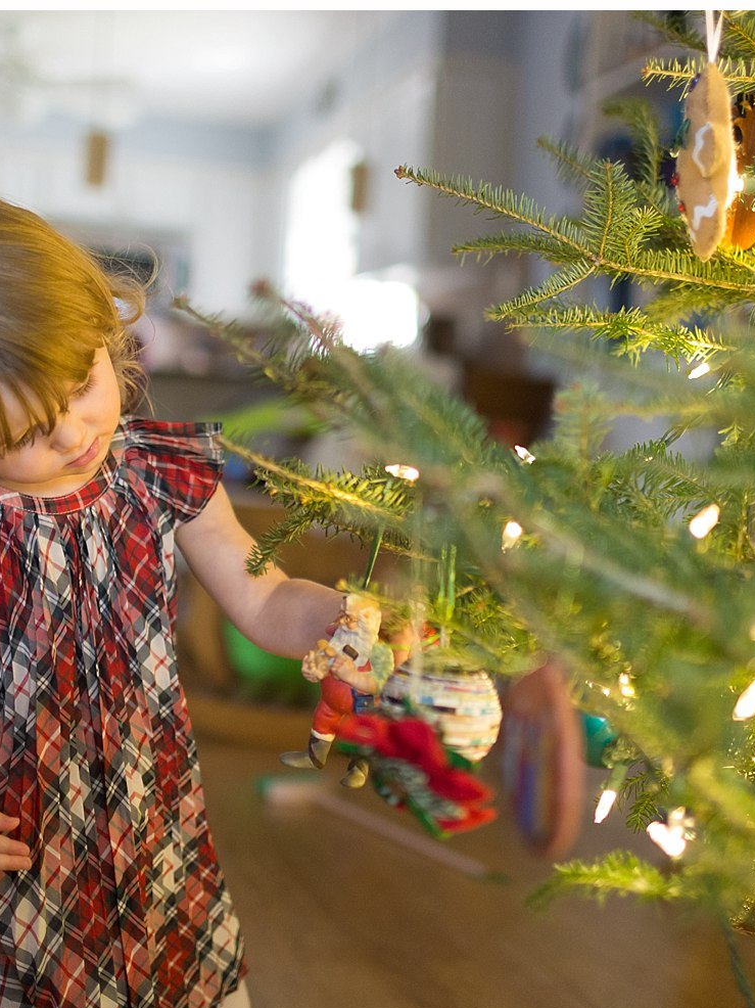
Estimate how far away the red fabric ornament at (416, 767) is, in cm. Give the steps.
Opposite edges: (358, 713), (469, 831)
Physical size ≈ 10.8 cm
Apparent size = √((469 − 358)² + (831 − 713)²) = 162 px
Focal length ≈ 1140 px
Distance = focal length × physical size ÷ apparent size = 1140 × 10.8 ÷ 162 = 76.0 cm
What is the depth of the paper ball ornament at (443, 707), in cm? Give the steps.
Opposite edges: (398, 668), (498, 736)
Physical size ≈ 6.7 cm
Apparent size = √((498 − 398)² + (736 − 668)²) = 121 px
Distance = focal length × physical size ÷ apparent size = 1140 × 6.7 ÷ 121 = 63.1 cm
